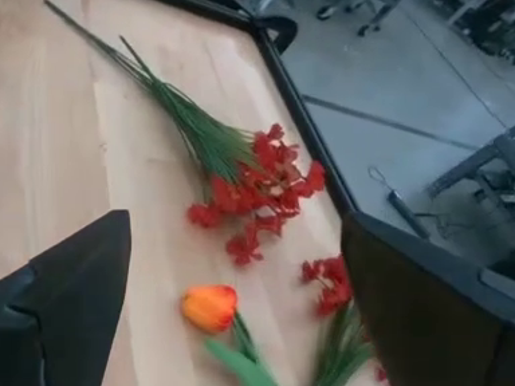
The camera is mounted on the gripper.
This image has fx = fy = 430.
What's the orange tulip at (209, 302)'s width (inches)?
~1.7 in
